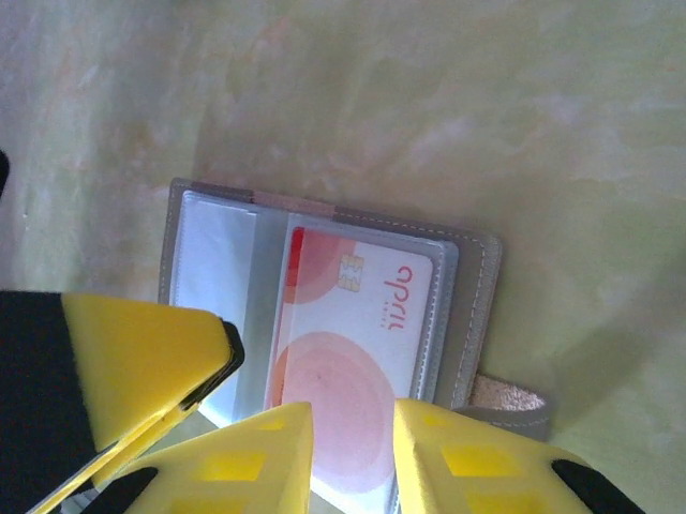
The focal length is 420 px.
Give me the range from the camera to point (187, 429). Report lengths in mm. Format: JSON
=> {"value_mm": 205}
what depth is point (666, 110) at
Report lengths in mm. Format: JSON
=> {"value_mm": 94}
Camera distance of point (563, 94) in mm? Format: JSON
=> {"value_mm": 107}
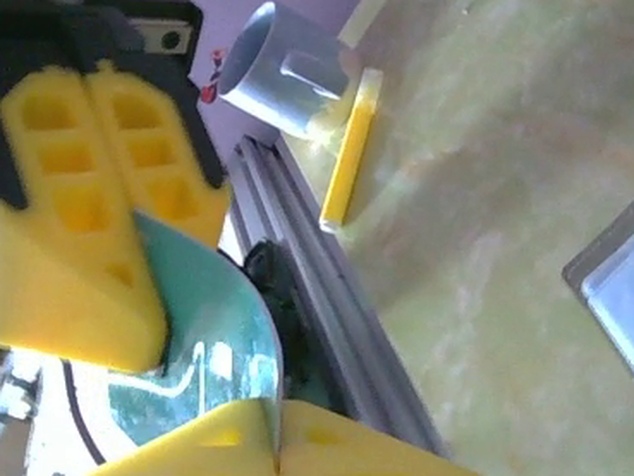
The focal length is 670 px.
Give me the range from the camera to point (131, 229). Report lengths in mm. Format: JSON
=> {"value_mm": 129}
what depth is point (629, 64) at
Report lengths in mm. Format: JSON
=> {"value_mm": 316}
Camera distance of point (585, 23) in mm? Format: JSON
=> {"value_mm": 350}
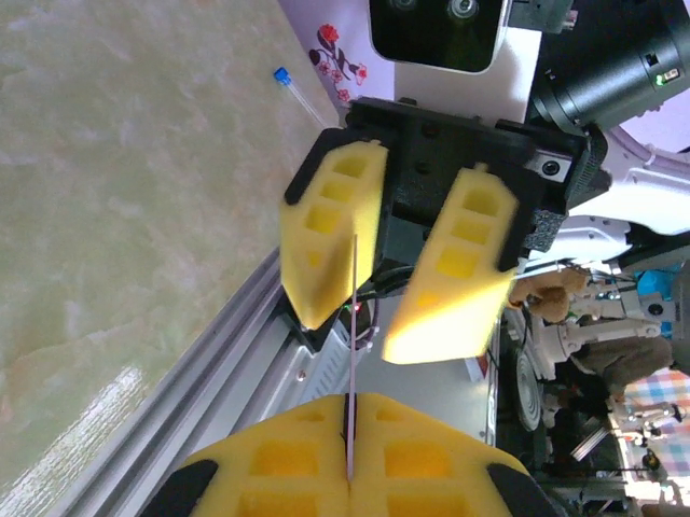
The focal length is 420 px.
Give me the range from the camera to point (438, 262). Report lengths in mm. Format: JSON
=> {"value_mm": 120}
what depth is point (260, 215) at
Report lengths in mm. Format: JSON
=> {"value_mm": 436}
Camera distance of point (22, 414) in mm? Format: JSON
=> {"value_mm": 229}
